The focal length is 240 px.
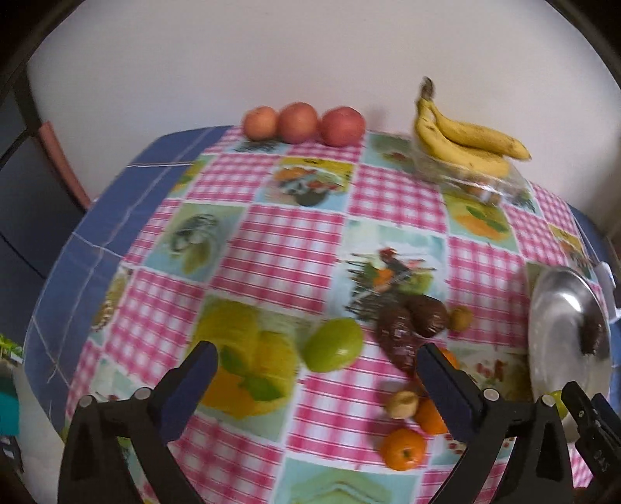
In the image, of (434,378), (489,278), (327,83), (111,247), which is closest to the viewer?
(434,378)

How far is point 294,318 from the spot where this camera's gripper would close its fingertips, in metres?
0.090

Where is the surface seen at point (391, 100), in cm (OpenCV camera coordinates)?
(14.3, -31.9, 33.9)

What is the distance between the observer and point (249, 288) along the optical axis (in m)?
0.236

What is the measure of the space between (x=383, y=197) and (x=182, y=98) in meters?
0.548

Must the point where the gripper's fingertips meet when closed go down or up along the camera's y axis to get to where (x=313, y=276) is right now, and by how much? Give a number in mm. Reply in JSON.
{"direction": "up", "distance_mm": 31}

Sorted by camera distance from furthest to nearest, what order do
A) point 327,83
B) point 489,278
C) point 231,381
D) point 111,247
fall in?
point 327,83 → point 111,247 → point 489,278 → point 231,381

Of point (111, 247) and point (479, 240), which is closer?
point (479, 240)

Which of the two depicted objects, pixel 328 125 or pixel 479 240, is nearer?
pixel 479 240

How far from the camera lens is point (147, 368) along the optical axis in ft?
0.625

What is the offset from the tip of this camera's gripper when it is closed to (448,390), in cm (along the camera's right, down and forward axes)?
(5.2, 1.1, -5.7)

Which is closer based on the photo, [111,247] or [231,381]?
[231,381]

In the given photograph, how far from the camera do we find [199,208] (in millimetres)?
302

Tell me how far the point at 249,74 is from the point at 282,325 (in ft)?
1.598

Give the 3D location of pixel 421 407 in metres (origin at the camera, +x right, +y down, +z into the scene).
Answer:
(0.084, 0.106, 0.153)

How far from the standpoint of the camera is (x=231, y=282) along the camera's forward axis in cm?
24.0

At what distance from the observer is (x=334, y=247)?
25.5cm

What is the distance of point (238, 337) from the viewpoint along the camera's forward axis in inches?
8.24

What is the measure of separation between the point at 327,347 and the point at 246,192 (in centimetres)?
24.0

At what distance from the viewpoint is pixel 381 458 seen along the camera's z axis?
0.482 ft

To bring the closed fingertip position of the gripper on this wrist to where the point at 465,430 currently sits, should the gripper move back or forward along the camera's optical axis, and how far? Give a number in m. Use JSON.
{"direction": "back", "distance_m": 0.074}

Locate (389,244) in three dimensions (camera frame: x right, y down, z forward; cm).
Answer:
(8.3, -3.1, 25.2)

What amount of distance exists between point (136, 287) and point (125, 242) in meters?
0.105

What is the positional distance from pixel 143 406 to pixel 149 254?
0.278 metres

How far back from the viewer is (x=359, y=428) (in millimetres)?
163

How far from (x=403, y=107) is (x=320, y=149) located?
0.187 m

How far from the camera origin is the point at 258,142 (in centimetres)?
39.4
